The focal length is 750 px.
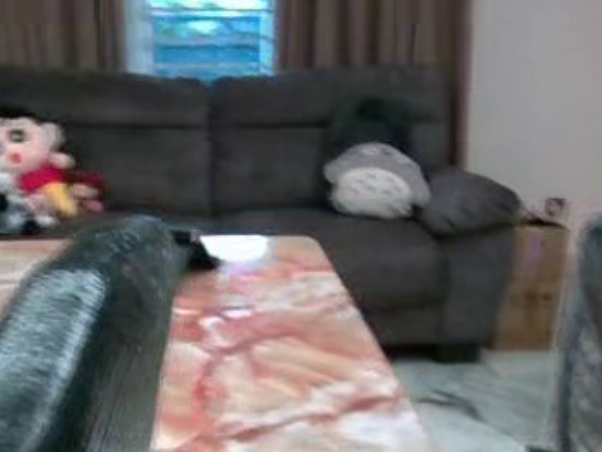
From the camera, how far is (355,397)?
520 millimetres

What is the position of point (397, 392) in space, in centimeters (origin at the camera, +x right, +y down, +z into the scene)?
(6.8, 12.1, 53.2)

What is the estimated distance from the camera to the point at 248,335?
24.88 inches

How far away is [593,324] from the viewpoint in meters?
0.100

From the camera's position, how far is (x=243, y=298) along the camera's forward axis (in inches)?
28.63

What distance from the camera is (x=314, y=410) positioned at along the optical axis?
1.639 ft

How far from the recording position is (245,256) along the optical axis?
0.880 meters

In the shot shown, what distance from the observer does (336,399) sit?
1.693 ft

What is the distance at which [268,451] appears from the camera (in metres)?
0.447

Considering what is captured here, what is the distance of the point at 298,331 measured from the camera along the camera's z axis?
640mm
